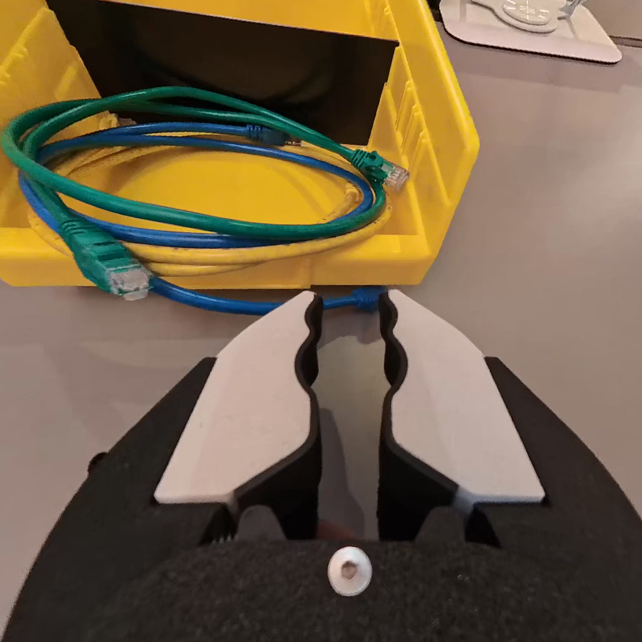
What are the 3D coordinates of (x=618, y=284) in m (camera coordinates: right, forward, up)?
(0.216, 0.235, 0.026)

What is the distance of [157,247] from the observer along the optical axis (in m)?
0.143

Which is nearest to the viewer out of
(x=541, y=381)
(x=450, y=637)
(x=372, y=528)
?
(x=450, y=637)

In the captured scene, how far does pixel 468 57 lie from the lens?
382 millimetres

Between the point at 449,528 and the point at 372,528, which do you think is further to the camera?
the point at 372,528

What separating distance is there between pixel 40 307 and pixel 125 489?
189 mm

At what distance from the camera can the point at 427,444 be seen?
0.069 m

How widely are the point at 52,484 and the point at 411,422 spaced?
17.2 centimetres

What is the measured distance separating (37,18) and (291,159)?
5.75 inches

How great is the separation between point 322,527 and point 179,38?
283 mm

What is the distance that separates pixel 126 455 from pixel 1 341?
178mm

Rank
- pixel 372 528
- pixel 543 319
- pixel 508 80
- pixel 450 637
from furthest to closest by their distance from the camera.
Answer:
pixel 508 80 > pixel 543 319 > pixel 372 528 > pixel 450 637

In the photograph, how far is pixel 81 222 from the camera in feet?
0.459

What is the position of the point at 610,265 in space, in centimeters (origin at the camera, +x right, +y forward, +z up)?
(21.7, 24.3, 4.1)

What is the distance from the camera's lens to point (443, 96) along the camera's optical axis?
0.162 metres

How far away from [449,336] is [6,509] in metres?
0.193

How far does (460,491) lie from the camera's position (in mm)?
60

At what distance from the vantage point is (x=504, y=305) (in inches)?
8.78

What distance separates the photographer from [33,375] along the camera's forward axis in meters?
0.192

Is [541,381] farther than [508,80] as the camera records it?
No

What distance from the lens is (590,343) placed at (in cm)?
21.1

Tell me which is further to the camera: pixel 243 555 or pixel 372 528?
pixel 372 528

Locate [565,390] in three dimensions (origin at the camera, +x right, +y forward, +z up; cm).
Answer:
(14.5, 19.5, -4.1)
